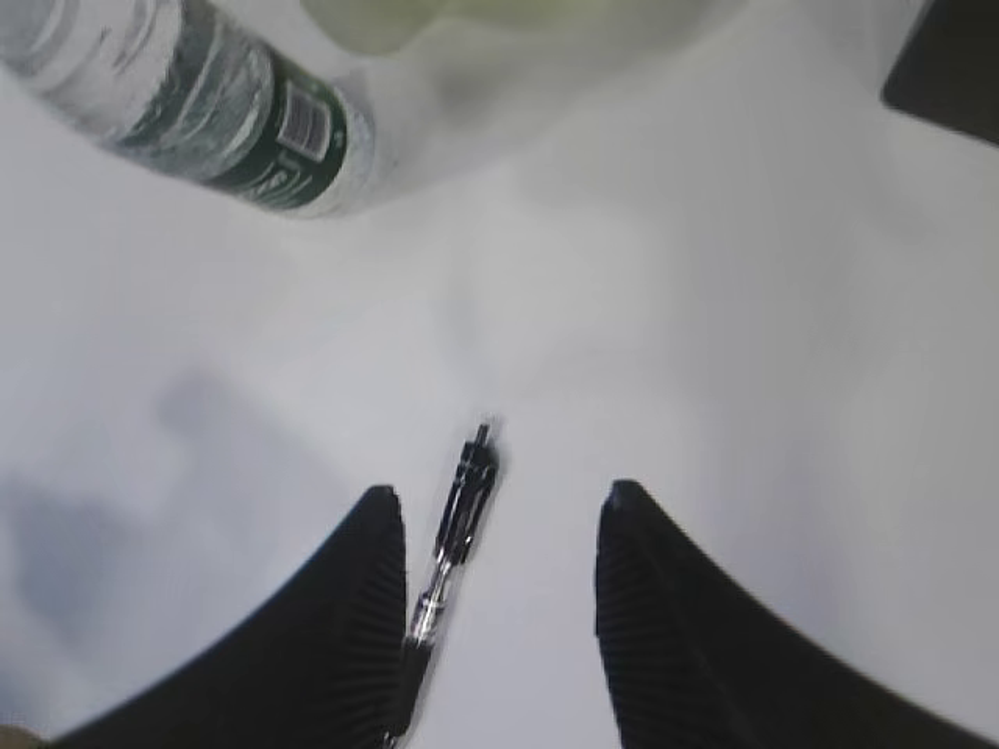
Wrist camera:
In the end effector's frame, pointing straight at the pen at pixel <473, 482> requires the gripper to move down.
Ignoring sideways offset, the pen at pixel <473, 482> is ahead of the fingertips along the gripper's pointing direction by 0.156 m.
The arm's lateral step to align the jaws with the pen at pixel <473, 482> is 0.006 m left.
